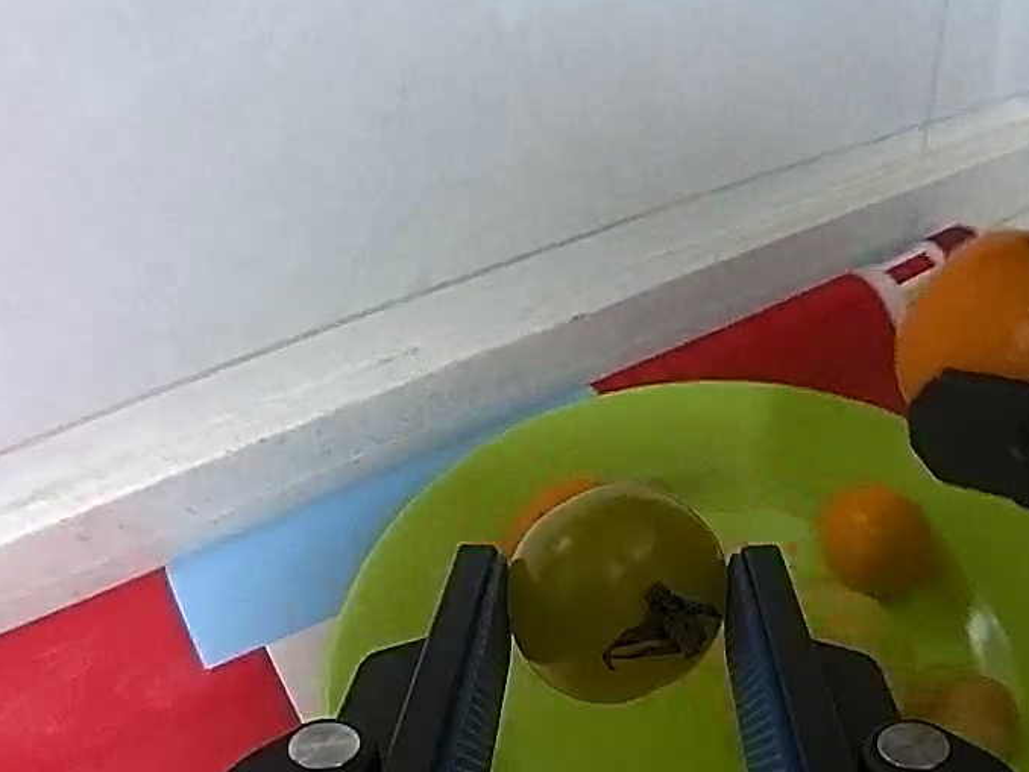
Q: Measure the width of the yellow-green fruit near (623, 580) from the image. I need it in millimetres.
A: Around 29 mm
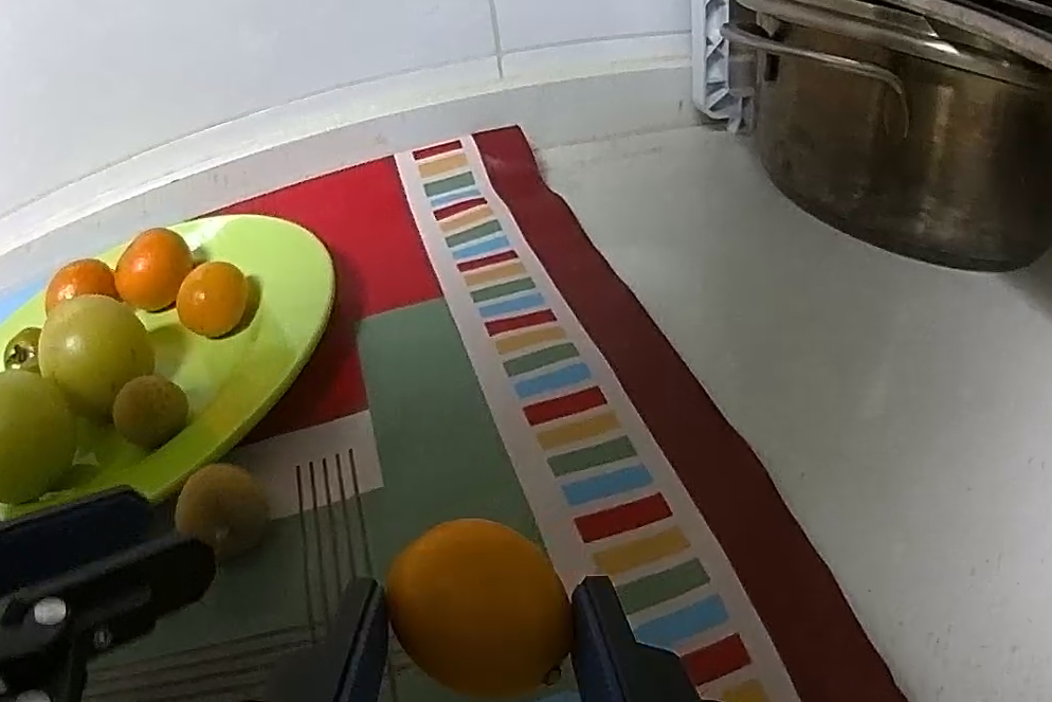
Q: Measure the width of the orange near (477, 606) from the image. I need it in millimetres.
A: Around 30 mm
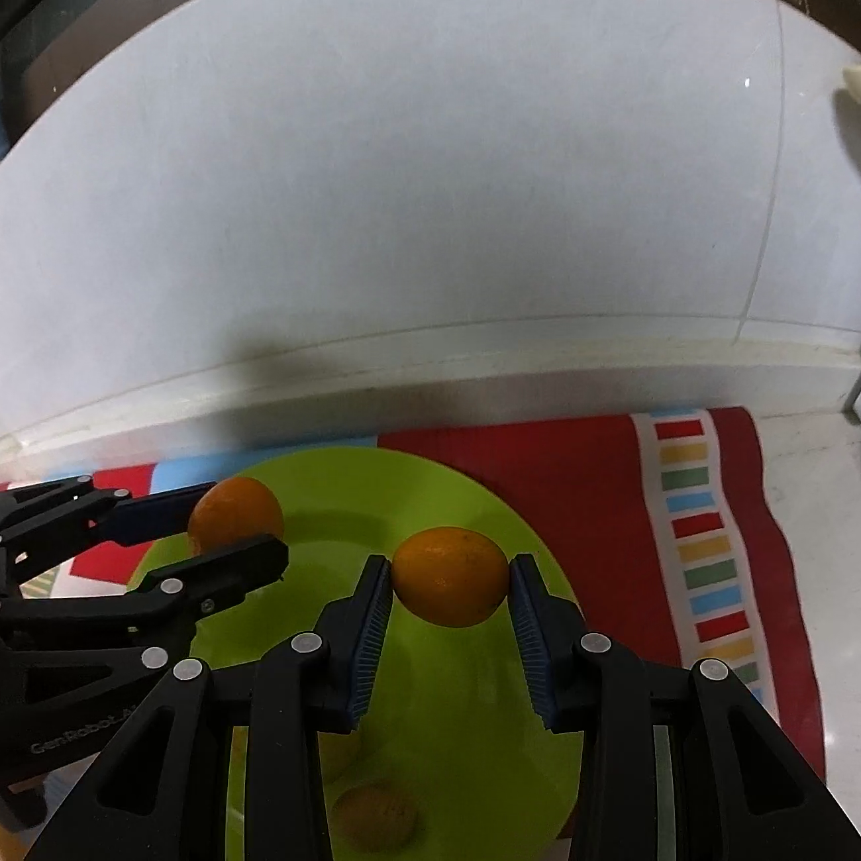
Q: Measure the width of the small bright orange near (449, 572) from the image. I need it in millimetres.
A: Around 34 mm
